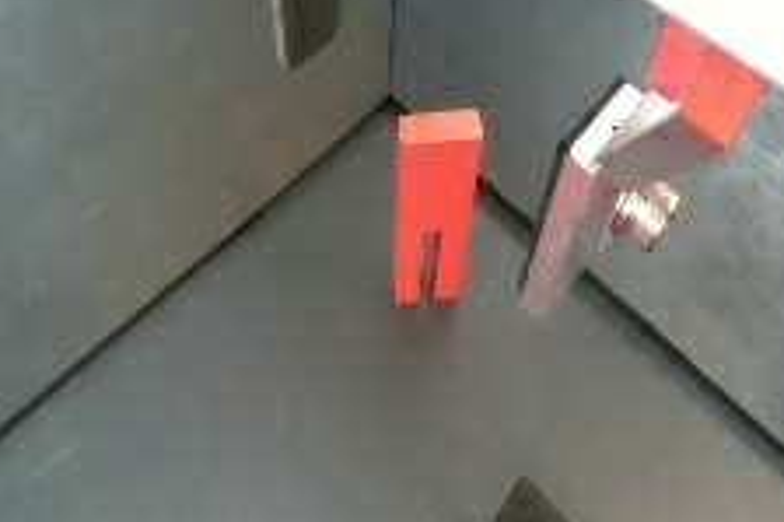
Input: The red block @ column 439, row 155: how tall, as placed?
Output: It's 10.1 cm tall.
